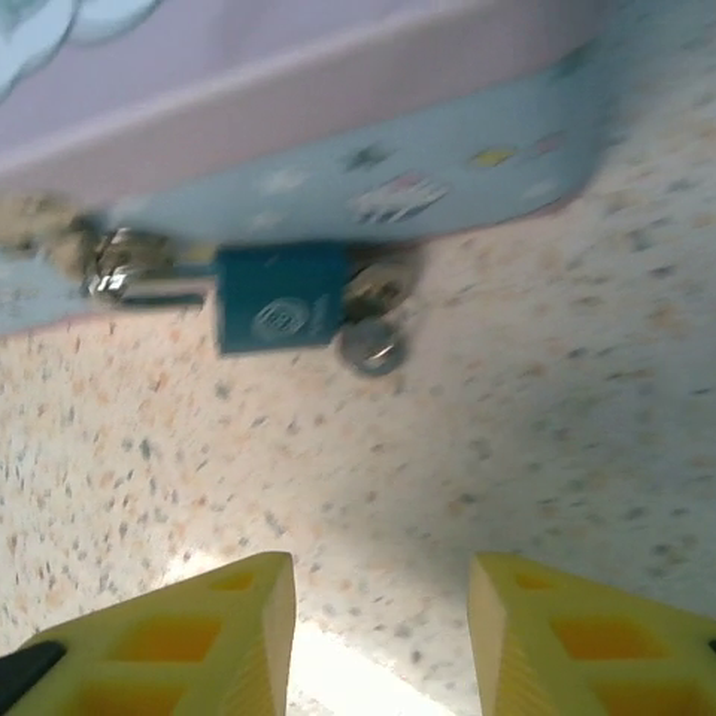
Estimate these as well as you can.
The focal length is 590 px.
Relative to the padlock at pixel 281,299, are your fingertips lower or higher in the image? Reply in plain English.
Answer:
The fingertips are lower in the image.
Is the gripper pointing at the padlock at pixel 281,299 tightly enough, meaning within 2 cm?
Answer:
no
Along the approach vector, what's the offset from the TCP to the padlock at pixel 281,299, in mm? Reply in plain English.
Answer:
The forward offset of the padlock at pixel 281,299 from the gripper's fingertips along the gripper's axis is 38 mm.
